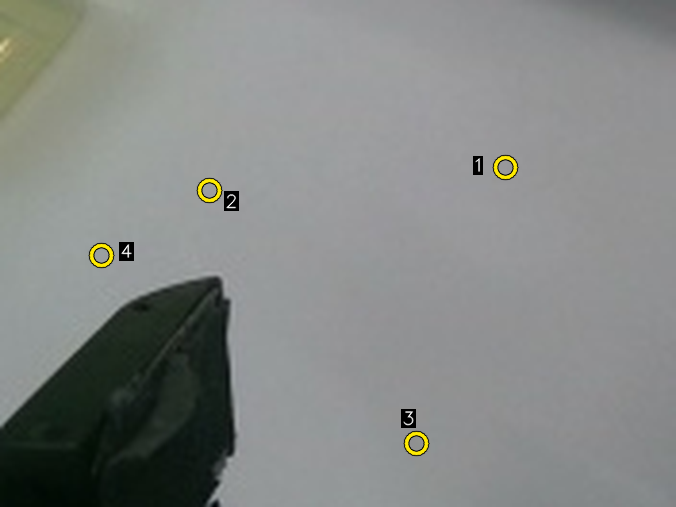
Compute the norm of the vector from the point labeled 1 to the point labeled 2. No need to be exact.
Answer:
Around 79 mm.
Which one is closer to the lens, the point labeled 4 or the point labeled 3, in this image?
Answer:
The point labeled 3.
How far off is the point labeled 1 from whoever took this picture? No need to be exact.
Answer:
Around 201 mm.
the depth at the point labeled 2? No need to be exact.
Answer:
Around 228 mm.
